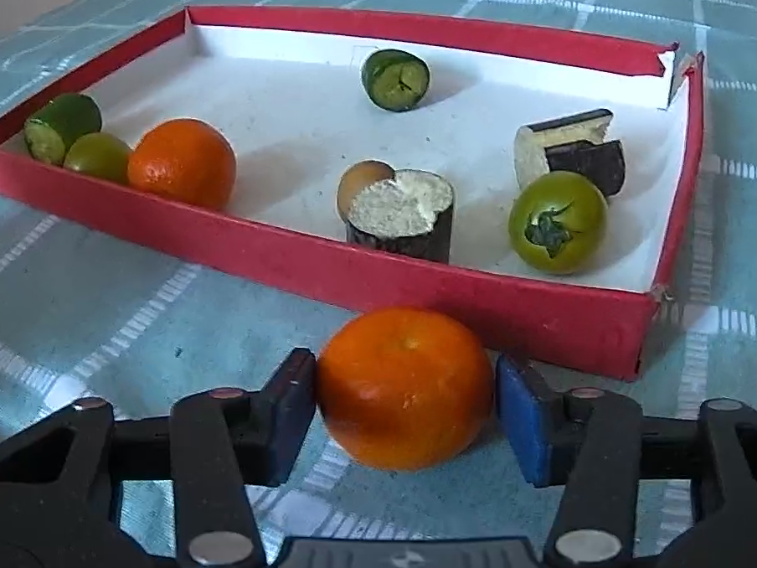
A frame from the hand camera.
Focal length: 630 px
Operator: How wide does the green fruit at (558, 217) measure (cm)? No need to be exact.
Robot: About 3cm.
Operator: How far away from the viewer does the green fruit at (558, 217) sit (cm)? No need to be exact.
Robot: It's about 19cm away.
